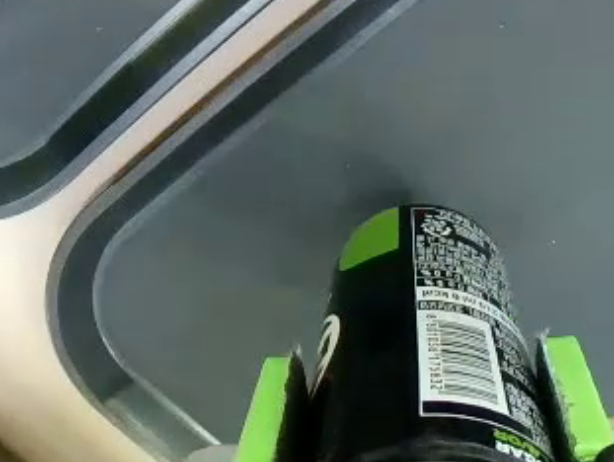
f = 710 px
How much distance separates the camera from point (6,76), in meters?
0.211 m.
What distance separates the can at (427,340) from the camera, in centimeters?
13.2 cm.
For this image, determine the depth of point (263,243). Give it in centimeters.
23.6 cm.
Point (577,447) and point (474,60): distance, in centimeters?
13.7 cm.
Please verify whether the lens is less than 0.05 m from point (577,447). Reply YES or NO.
NO.
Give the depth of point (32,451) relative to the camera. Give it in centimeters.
27.8 cm.
